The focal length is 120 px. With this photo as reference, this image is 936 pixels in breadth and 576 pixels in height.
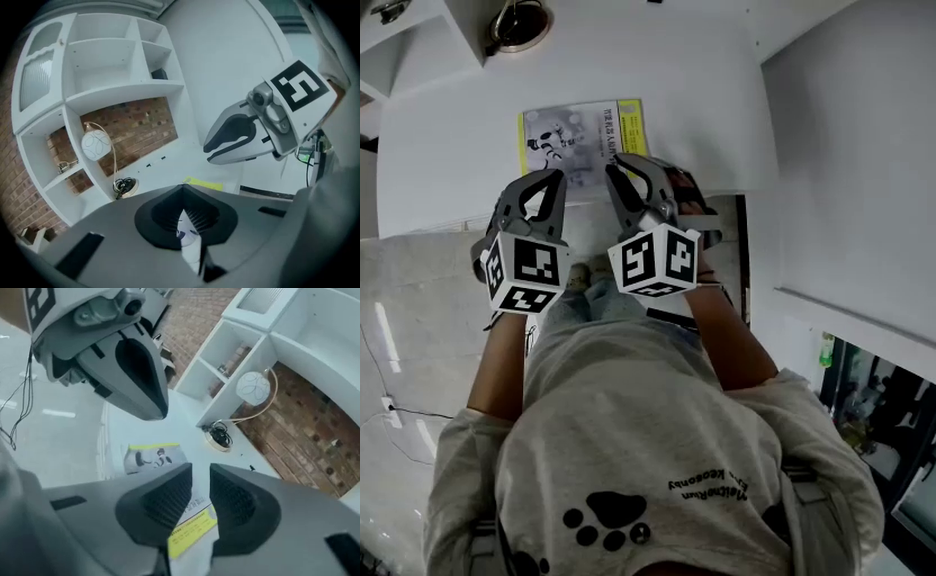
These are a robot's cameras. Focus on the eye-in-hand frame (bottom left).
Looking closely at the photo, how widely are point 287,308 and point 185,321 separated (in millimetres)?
1423

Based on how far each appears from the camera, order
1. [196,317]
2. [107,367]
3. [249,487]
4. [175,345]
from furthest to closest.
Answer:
[175,345]
[196,317]
[107,367]
[249,487]

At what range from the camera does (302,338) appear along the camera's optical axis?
300 millimetres

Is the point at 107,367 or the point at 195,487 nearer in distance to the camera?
the point at 107,367

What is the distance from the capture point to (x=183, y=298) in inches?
49.74

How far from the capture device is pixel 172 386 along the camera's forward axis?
1.295 m

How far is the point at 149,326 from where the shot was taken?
181.2 cm

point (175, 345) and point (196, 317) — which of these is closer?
point (196, 317)

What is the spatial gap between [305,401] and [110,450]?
79.8 centimetres

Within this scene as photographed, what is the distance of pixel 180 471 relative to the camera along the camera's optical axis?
10.7 centimetres

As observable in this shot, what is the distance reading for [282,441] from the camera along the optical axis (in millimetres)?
503

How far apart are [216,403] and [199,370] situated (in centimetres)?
27.2

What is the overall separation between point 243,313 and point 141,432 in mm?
631

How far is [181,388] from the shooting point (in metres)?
0.698

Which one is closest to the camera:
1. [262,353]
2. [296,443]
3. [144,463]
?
[144,463]

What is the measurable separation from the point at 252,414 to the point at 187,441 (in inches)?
17.28

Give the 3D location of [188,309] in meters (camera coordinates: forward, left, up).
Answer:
(1.145, -0.044, 1.630)

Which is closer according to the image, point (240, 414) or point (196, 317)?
point (240, 414)

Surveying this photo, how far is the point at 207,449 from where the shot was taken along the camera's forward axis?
0.511 m

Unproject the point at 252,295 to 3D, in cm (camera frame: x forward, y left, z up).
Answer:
(27.2, -30.8, 60.6)

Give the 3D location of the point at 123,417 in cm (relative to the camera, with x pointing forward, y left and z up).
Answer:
(38.4, 18.3, 3.9)

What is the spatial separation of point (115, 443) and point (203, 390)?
634 millimetres

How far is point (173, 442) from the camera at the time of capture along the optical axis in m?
0.439
